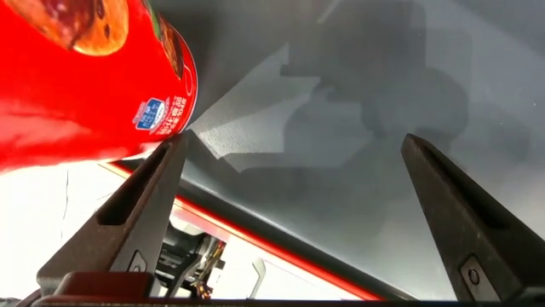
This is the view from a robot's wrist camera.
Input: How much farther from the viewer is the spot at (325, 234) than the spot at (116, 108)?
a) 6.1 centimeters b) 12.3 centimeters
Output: a
